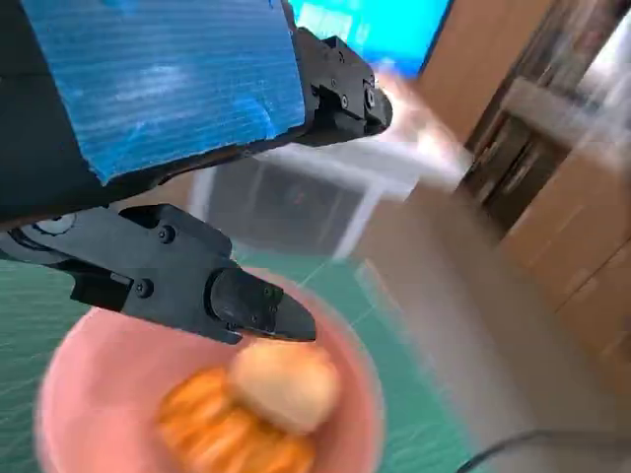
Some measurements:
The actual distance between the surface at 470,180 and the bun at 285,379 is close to 304cm.
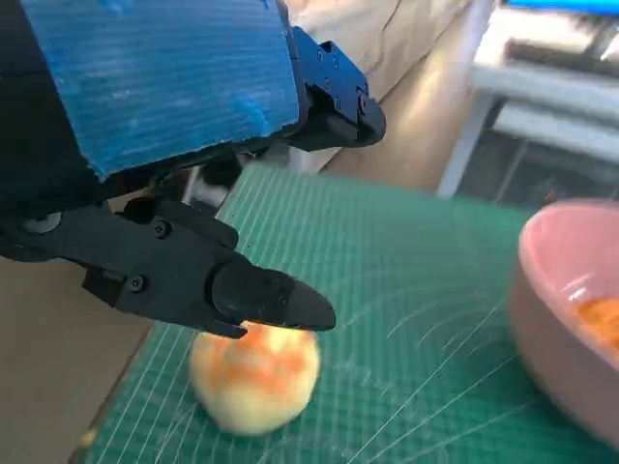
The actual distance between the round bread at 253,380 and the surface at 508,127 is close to 94cm.
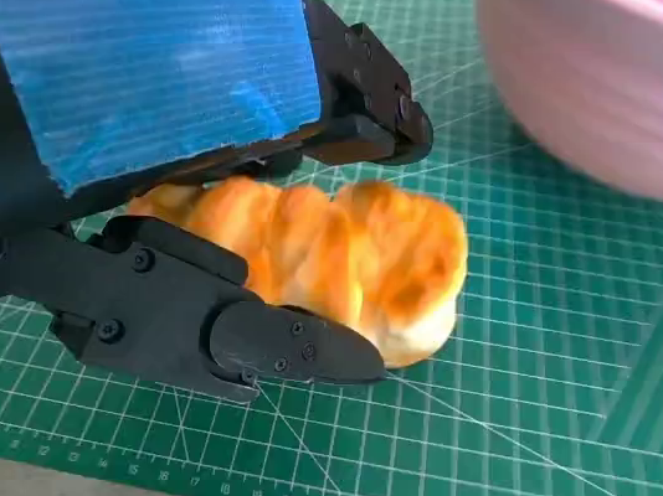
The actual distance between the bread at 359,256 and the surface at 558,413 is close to 9cm.
